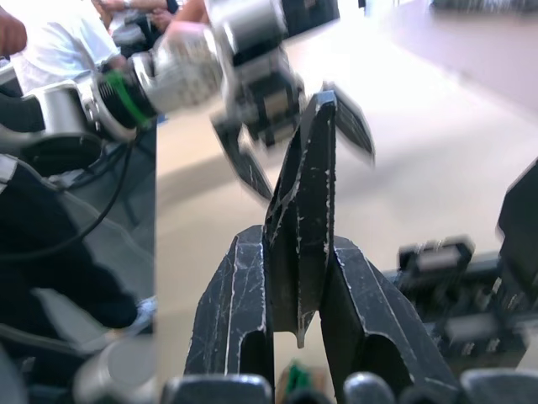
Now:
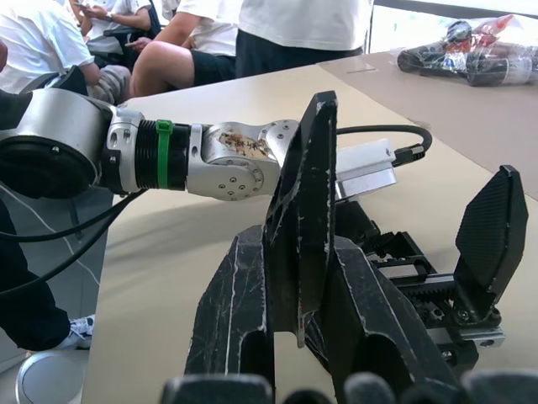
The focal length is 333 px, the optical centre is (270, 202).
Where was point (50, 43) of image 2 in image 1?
[79, 42]
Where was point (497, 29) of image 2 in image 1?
out of view
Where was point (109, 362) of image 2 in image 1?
[176, 351]
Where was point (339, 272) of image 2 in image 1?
on the gripper
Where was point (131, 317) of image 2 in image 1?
[189, 310]
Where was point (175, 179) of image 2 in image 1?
moved
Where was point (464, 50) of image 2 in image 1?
out of view
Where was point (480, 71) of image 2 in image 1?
[532, 0]
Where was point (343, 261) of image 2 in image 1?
on the gripper
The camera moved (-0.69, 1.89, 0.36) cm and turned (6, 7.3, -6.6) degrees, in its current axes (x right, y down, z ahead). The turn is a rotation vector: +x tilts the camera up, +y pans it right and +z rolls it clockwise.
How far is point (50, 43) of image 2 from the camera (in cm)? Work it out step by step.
Match in image 1: (79, 42)
Lens distortion: too large to triangulate
Estimated depth ≈ 127.7 cm
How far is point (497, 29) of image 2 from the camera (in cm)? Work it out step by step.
Match in image 1: out of view, so can't triangulate
Estimated depth ≈ 52.8 cm
